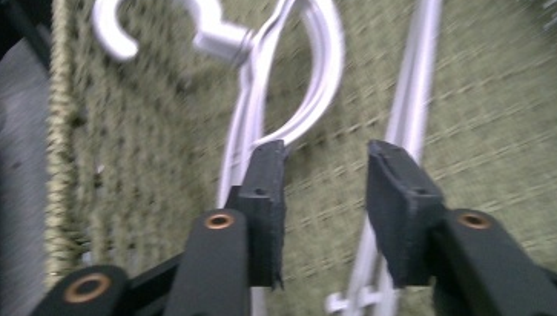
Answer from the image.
Does the spot at pixel x=200, y=131 fall at a range of less than 40 centimeters from the camera? (yes/no) Yes.
Does the spot at pixel x=80, y=210 fall at a range of less than 7 centimeters from the camera? (yes/no) No.
Does the spot at pixel x=100, y=115 fall at a range of less than 10 centimeters from the camera? (yes/no) No.
Does the spot at pixel x=293, y=238 fall at a range of less than 40 centimeters from the camera? (yes/no) Yes.
Does the spot at pixel x=46, y=9 fall at a range of less than 230 centimeters from the camera? (yes/no) Yes.
